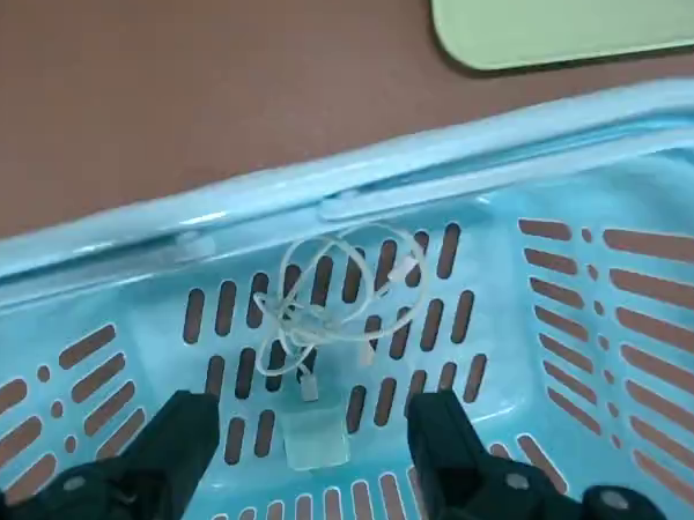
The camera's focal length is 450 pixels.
(1) At what distance from the camera does the spot at (345, 131) appear, in inches? Answer in a sentence.
Solution: The spot at (345, 131) sits about 11.2 inches away.
(2) Which of the two, the spot at (470, 158) or the spot at (428, 243), is further from the camera? Answer in a sentence.
Solution: The spot at (428, 243) sits farther back.
(3) Tell me the distance between the camera and the spot at (479, 110). Use inches. Answer in a sentence.
Solution: I'd estimate 11.3 inches.
(4) Please determine how far apart the spot at (30, 272) and the spot at (479, 110) are. Use inches. Tell me briefly.
Solution: Somewhere around 10.2 inches.
(5) How much depth separates the spot at (30, 272) from the spot at (486, 202), in inches? Tell me briefly.
Solution: 6.8 inches behind.
(6) Report the depth value at the spot at (421, 198). Use inches. Answer in a sentence.
Solution: That's 4.6 inches.
(7) Kindly provide the distance between the spot at (421, 198) and the spot at (428, 243). Use inches. Tell me briefly.
Solution: Approximately 7.3 inches.
